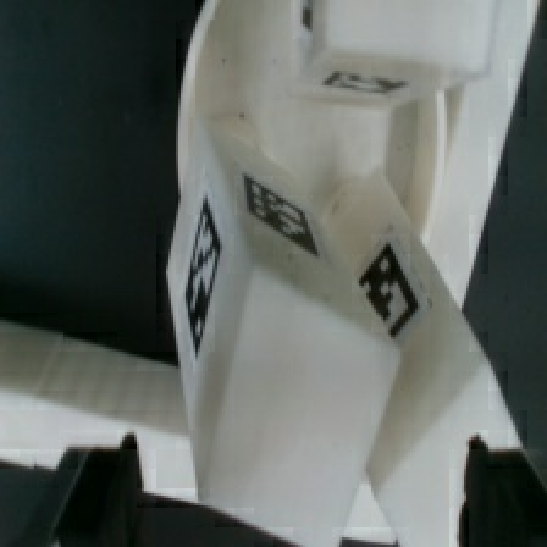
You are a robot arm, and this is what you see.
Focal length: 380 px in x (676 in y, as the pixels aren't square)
How much more distant from the viewpoint is point 389,101 than point 245,391?
52 mm
How much more distant from the viewpoint is point 91,74 than point 196,37?
25 mm
How much more distant from the viewpoint is point 396,242 than point 250,206?
34 mm
What's the length of the vector from point 250,206 to point 245,391?
28 mm
Tell me how far into the scene point 37,384 sits, measured from the camera.
173 mm
How far is point 37,384 to point 196,37?
114 mm
